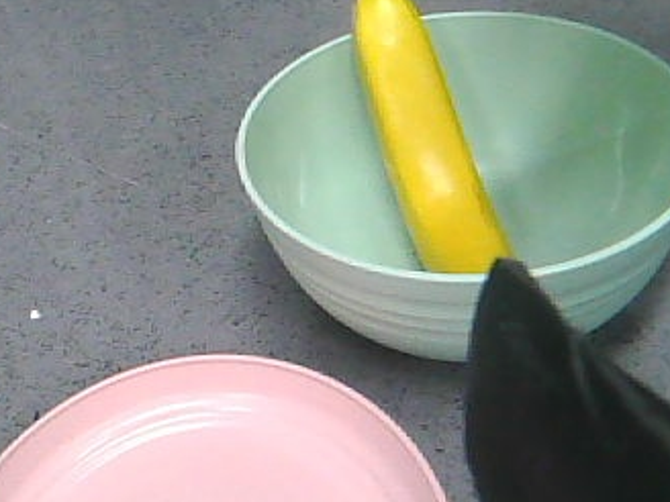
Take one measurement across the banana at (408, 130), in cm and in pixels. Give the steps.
Real span: about 3.9 cm
Endpoints: (381, 141), (457, 112)
Span in pixels = sqrt((457 - 381)^2 + (141 - 112)^2) = 81 px
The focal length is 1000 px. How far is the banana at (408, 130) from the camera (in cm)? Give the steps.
Distance from the camera = focal length * real span / span in pixels = 1000 * 3.9 / 81 = 48.1 cm
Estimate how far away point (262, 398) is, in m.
0.440
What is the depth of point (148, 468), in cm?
43.3
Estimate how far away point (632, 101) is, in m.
0.466
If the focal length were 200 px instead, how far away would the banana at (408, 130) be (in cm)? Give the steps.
Distance from the camera = focal length * real span / span in pixels = 200 * 3.9 / 81 = 9.6 cm
